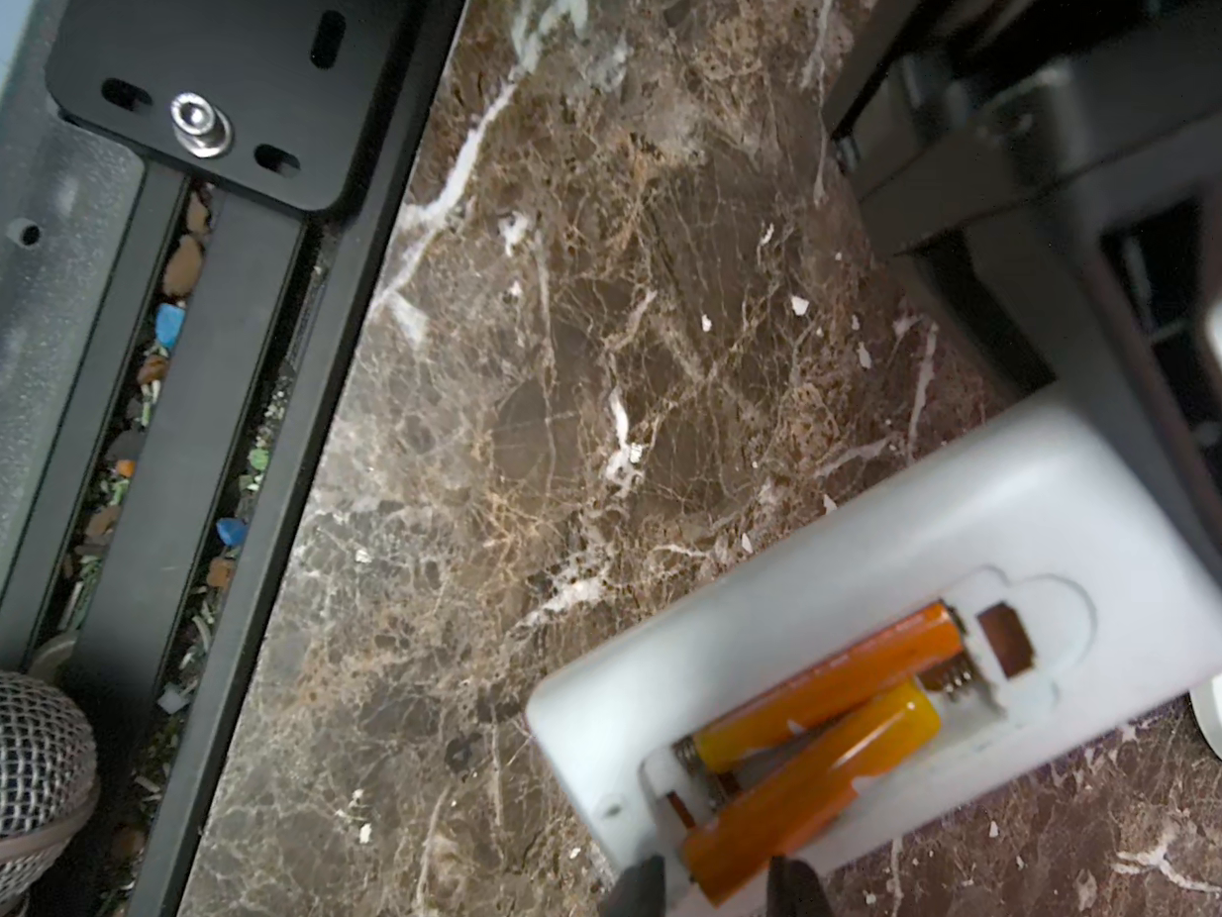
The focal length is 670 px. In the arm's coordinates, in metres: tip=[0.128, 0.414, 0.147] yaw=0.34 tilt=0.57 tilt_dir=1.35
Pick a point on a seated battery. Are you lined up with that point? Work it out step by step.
Seated battery: pixel (849, 675)
Spot straight below the gripper: (693, 885)
Error right in the picture ≈ 0.022 m
Error up in the picture ≈ 0.029 m
Picture right, in the arm's axes = (cos(yaw), sin(yaw)) = (cos(0.34), sin(0.34)) = (0.943, 0.333)
Picture up, in the arm's axes = (-sin(yaw), cos(yaw)) = (-0.333, 0.943)
Move = error right × picture right + error up × picture up = 0.022 × (0.943, 0.333) + 0.029 × (-0.333, 0.943) = (0.011, 0.035) m
Goal = tip + move = (0.128, 0.414) + (0.011, 0.035) = (0.139, 0.449) m
Length of the move = √(0.011² + 0.035²) = 0.037 m
Lined up (within 0.02 m)? 0.037 ≥ 0.02, so no
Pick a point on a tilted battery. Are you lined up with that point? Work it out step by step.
Tilted battery: pixel (806, 779)
Spot straight below the gripper: (693, 885)
Error right in the picture ≈ 0.017 m
Error up in the picture ≈ 0.014 m
Picture right, in the arm's axes = (cos(yaw), sin(yaw)) = (cos(0.34), sin(0.34)) = (0.943, 0.333)
Picture up, in the arm's axes = (-sin(yaw), cos(yaw)) = (-0.333, 0.943)
Move = error right × picture right + error up × picture up = 0.017 × (0.943, 0.333) + 0.014 × (-0.333, 0.943) = (0.011, 0.019) m
Goal = tip + move = (0.128, 0.414) + (0.011, 0.019) = (0.139, 0.433) m
Length of the move = √(0.011² + 0.019²) = 0.022 m
Lined up (within 0.02 m)? 0.022 ≥ 0.02, so no
